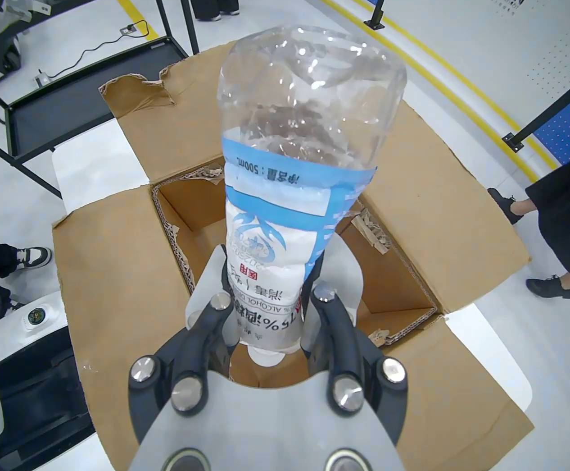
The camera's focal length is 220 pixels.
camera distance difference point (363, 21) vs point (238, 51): 172.9 centimetres
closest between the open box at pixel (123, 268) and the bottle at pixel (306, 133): The bottle
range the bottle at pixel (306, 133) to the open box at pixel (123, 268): 25.2 centimetres
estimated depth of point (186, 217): 36.3 centimetres
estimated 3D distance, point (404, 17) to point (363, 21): 36.1 centimetres
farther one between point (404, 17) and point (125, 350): Point (404, 17)
